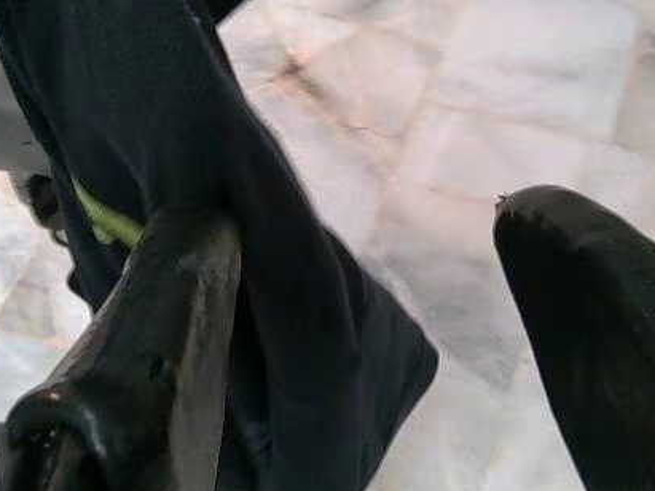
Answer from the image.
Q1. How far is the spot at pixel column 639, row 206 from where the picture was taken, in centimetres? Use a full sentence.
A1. The estimated depth of the spot at pixel column 639, row 206 from the camera is 91.7 cm.

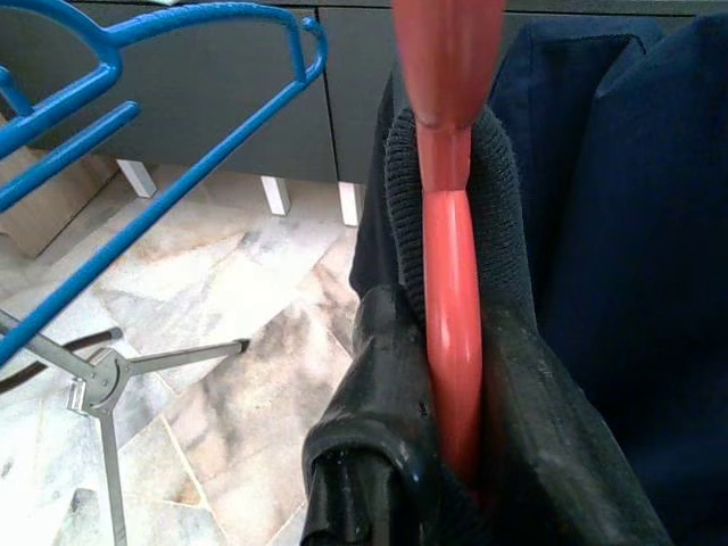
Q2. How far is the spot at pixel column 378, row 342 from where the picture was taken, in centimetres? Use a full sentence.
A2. The estimated depth of the spot at pixel column 378, row 342 from the camera is 7.0 cm.

